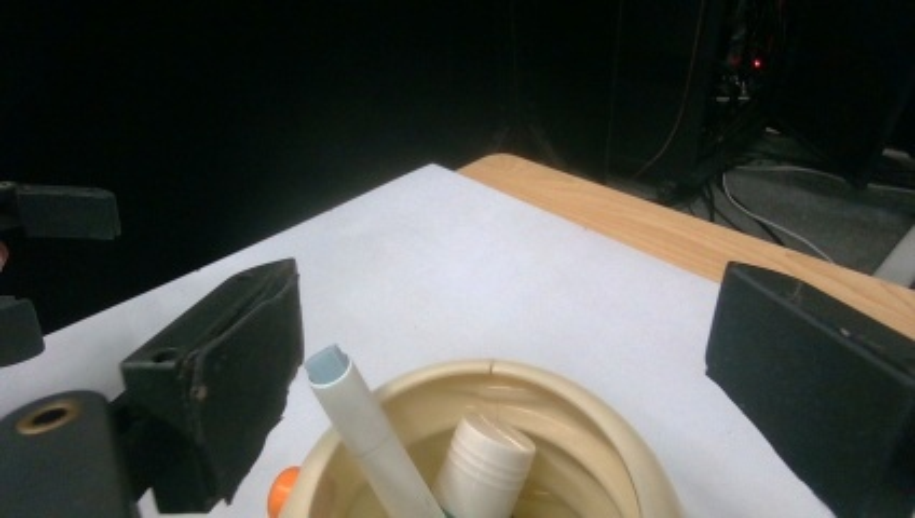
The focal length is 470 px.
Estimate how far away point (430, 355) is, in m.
0.283
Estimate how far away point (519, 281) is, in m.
0.328
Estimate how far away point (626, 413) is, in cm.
23.5
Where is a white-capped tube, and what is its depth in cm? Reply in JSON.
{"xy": [348, 400], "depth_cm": 11.8}
